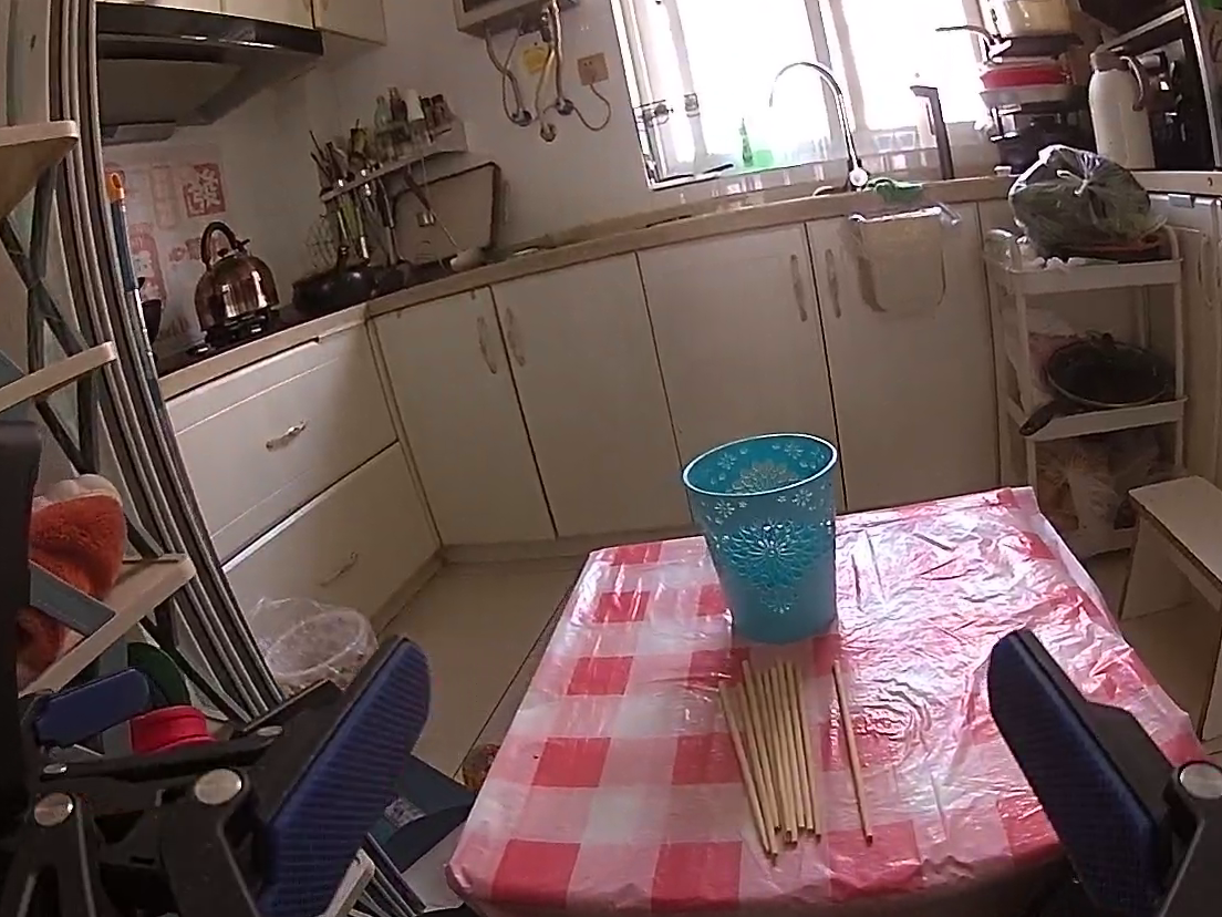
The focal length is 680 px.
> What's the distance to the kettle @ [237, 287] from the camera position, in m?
1.387 meters
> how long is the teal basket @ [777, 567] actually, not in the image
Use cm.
19.4 centimeters
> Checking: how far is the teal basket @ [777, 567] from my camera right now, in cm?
57.3 centimeters
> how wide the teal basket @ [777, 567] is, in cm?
11.1 centimeters
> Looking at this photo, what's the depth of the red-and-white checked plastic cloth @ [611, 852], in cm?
39.4 centimeters
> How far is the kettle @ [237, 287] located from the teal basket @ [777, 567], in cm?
157.9 centimeters
